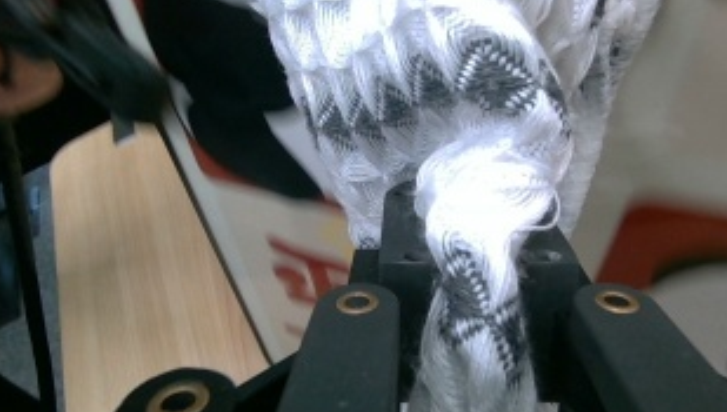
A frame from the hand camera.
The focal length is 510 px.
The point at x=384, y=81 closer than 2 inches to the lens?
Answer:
no
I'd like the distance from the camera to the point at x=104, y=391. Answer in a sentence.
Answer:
The range from the camera to the point at x=104, y=391 is 13.6 inches.
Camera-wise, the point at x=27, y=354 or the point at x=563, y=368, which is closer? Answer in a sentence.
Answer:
Between the point at x=27, y=354 and the point at x=563, y=368, the lens is nearest to the point at x=563, y=368.
